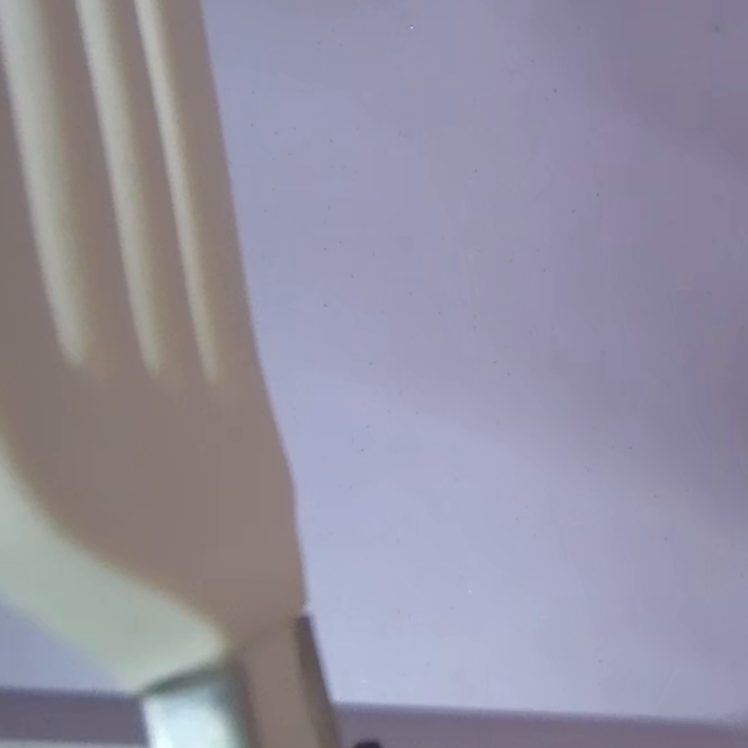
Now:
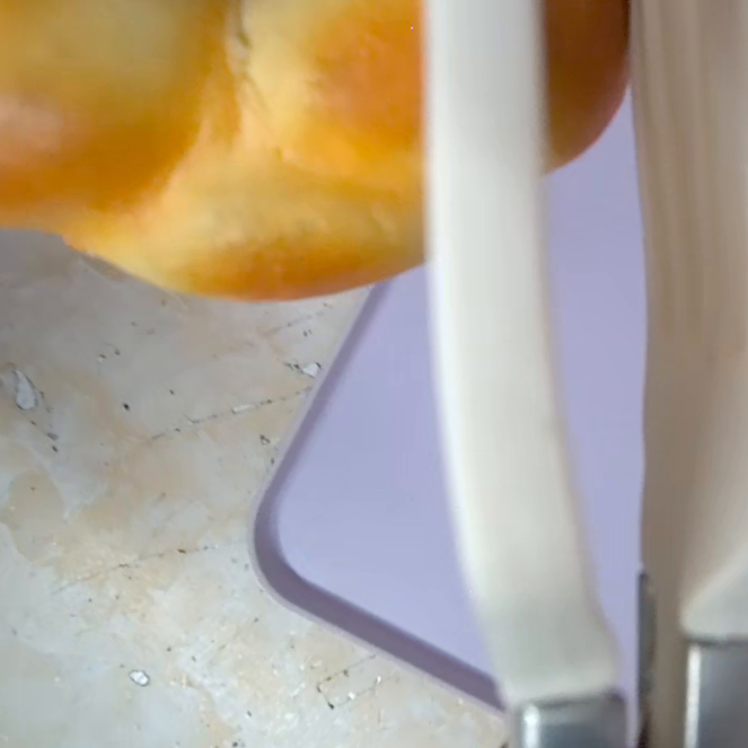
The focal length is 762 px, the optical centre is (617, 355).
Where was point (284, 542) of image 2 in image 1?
out of view
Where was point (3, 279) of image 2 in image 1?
out of view
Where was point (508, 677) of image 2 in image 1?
moved
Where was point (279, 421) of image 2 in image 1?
out of view
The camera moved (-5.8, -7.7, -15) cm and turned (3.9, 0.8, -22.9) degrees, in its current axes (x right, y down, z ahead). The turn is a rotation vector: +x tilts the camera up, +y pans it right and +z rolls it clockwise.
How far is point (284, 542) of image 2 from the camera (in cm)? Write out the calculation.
Same point in image 1: out of view, so can't triangulate
Estimated depth ≈ 33.6 cm
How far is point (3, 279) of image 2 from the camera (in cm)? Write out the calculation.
Same point in image 1: out of view, so can't triangulate
Estimated depth ≈ 32.8 cm
